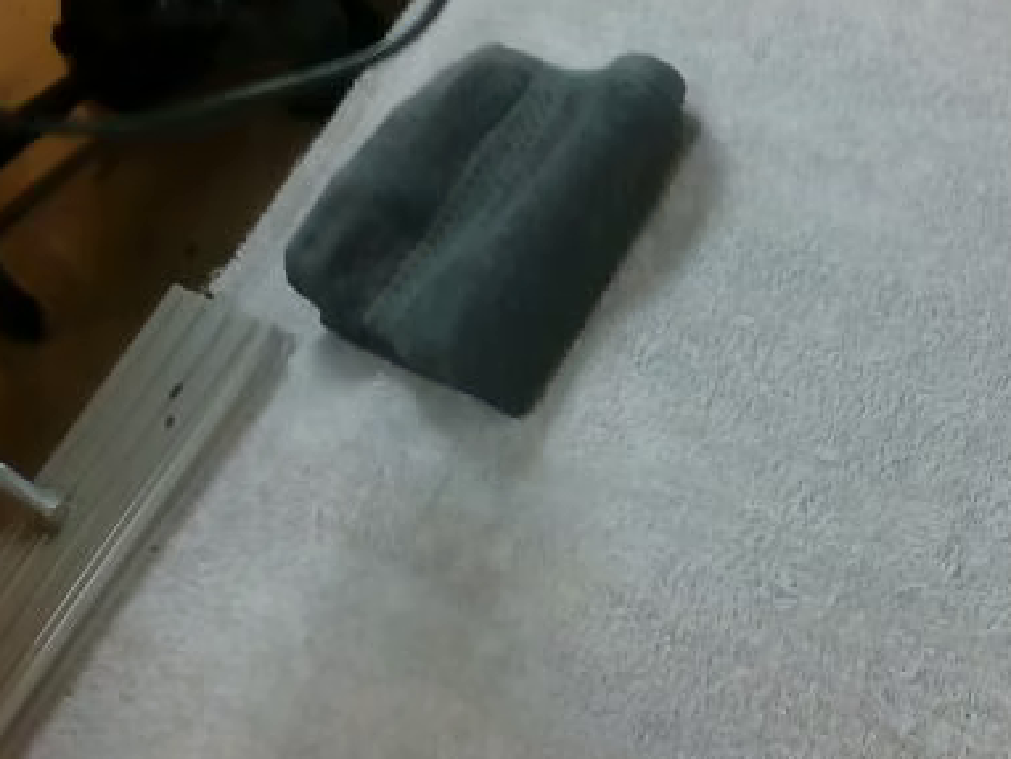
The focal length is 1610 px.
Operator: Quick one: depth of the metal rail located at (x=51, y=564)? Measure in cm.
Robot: ~68.8 cm
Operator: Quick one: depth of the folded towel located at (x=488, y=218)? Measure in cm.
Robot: ~62.5 cm
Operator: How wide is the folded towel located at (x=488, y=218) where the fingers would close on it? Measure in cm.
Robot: ~11.4 cm
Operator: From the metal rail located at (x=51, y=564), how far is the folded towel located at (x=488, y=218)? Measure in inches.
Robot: ~9.6 in
